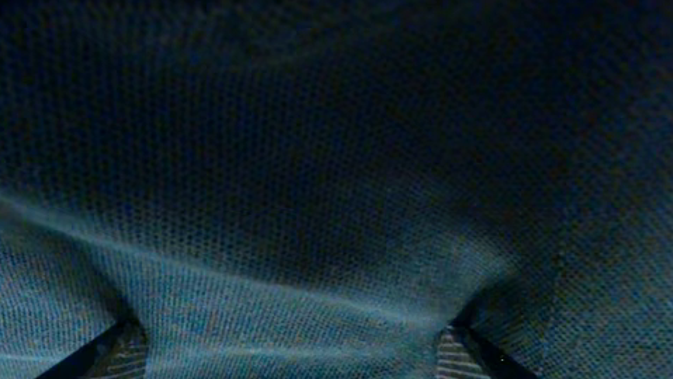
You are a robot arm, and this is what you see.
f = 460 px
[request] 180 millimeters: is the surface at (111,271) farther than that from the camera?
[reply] No
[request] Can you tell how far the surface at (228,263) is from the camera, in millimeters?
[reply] 79
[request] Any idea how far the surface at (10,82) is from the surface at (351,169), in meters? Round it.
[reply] 0.05
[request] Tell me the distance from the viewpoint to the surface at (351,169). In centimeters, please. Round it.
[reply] 7
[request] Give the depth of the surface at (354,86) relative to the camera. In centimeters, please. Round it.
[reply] 7
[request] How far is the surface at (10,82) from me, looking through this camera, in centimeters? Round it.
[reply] 6
